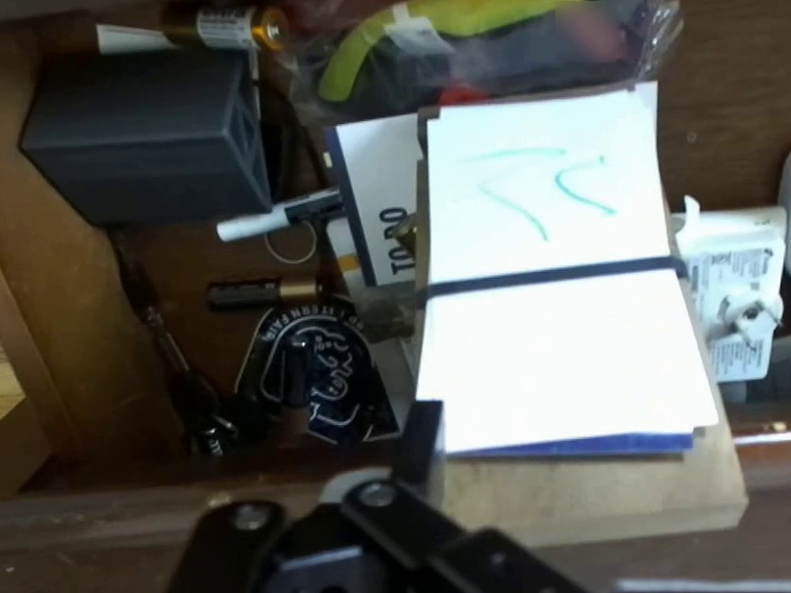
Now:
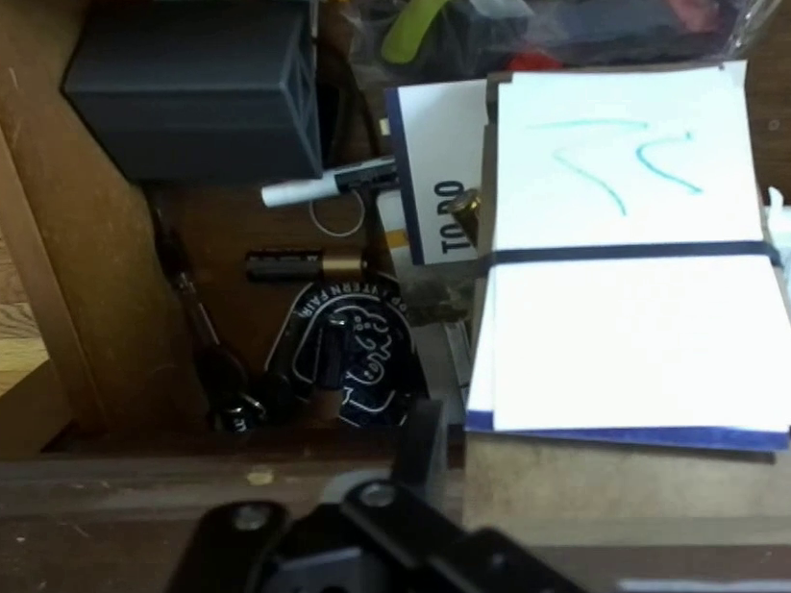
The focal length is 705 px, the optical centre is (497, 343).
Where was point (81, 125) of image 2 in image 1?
[40, 178]
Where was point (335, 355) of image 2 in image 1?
[299, 374]
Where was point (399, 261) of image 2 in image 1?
[352, 284]
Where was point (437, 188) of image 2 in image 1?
[382, 215]
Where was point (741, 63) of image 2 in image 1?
[652, 85]
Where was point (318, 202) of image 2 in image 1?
[272, 233]
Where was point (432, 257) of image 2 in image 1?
[383, 278]
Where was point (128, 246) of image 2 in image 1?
[94, 286]
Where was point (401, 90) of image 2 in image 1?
[339, 128]
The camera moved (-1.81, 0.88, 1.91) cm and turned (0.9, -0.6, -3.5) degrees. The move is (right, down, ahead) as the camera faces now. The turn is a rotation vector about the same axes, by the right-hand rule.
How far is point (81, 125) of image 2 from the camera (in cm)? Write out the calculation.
Same point in image 1: (40, 178)
Lens distortion: small
Corrected for the turn = (40, 178) rotated by (-0.9, 0.6, 3.5) degrees = (63, 164)
Disparity in y = 164 − 125 = 39 px
Pixels from centre = 164 − 343 = -179 px
Depth = (focal length × move down − pixels from centre × move ahead) ÷ disparity = (705 × 0.88 − (-179) × 1.91) ÷ 39 = (620.4 − (-341.89)) ÷ 39 = 962.29 ÷ 39 = 24.7 cm
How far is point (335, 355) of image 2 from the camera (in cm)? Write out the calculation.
Same point in image 1: (299, 374)
Lens distortion: small
Corrected for the turn = (299, 374) rotated by (-0.9, 0.6, 3.5) degrees = (305, 373)
Disparity in x = 305 − 335 = -30 px
Pixels from centre = 305 − 497 = -192 px
Depth = (focal length × move right − pixels from centre × move ahead) ÷ disparity = (705 × (-1.81) − (-192) × 1.91) ÷ (-30) = (-1276.05 − (-366.72)) ÷ (-30) = -909.33 ÷ (-30) = 30.3 cm
